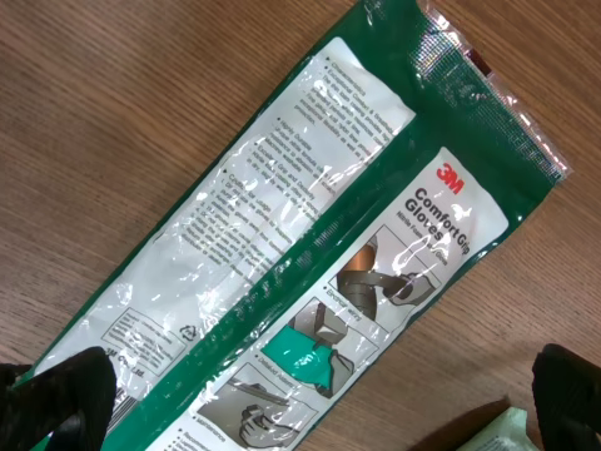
* **the spot at pixel (269,97) distance from viewpoint (meters):** 0.19
* **depth at the spot at pixel (48,273) (meters):** 0.20
* **range to the spot at pixel (195,376) (meters):** 0.20
* **3D distance between the spot at pixel (195,376) and the spot at pixel (28,256) (meters):** 0.10
* **3D distance between the spot at pixel (552,113) and the spot at pixel (269,97) (meters):** 0.15
